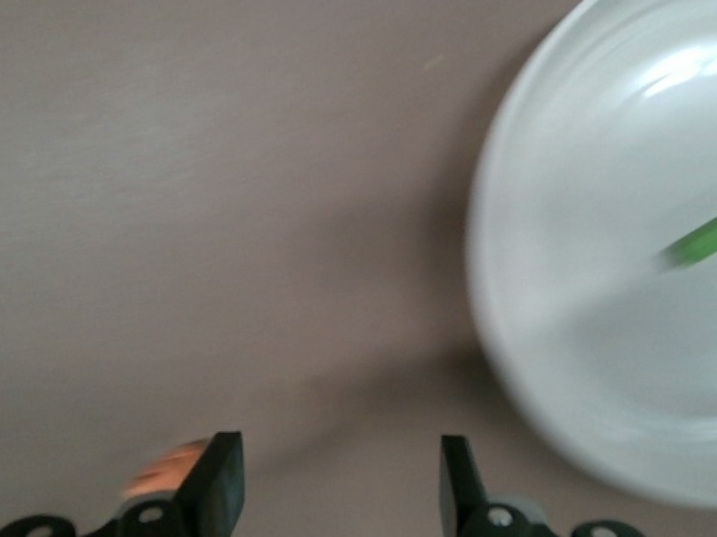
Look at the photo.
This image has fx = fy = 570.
fingertips to the beige plate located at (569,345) - 9.9 cm
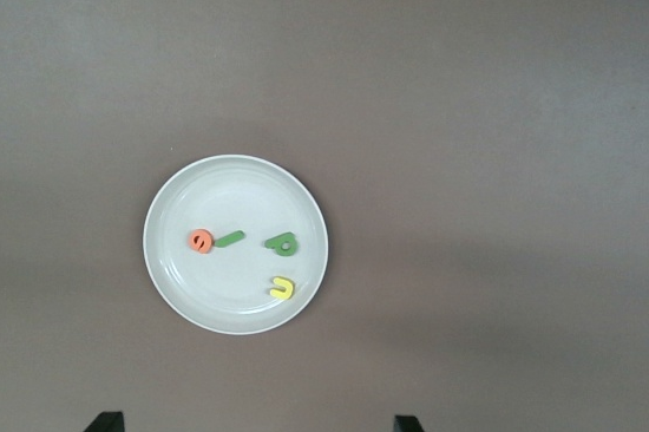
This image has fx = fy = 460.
fingertips to the beige plate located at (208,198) - 36.5 cm
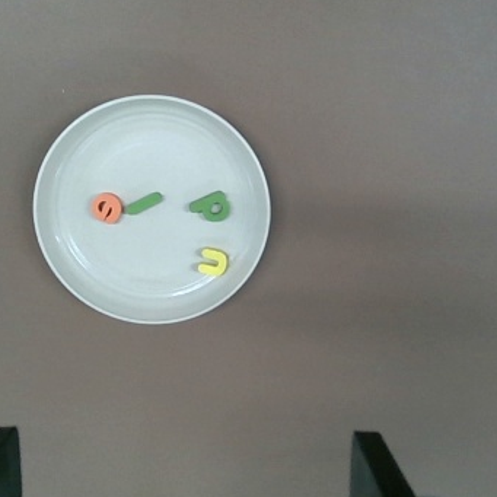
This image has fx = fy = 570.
fingertips to the plate located at (72,271) - 35.8 cm
